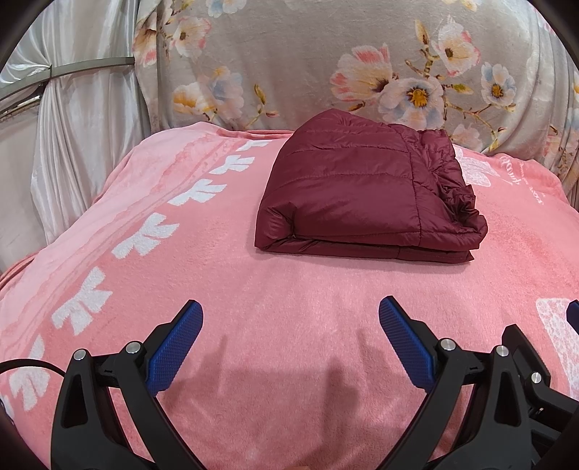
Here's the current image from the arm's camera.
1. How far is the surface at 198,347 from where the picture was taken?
around 14.9 centimeters
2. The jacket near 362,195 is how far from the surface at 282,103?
around 54.2 centimeters
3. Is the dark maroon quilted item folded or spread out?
It is folded into a compact bundle.
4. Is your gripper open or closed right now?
My gripper is open, with its fingers spread apart.
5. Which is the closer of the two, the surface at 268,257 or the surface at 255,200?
the surface at 268,257
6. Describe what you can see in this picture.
A folded maroon quilted item lies on a pink cloth with white butterfly-like shapes, in front of a floral fabric and a pale curtain, with black gripper fingers with blue pads in the foreground.
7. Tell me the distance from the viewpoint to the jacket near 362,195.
around 19.6 centimeters
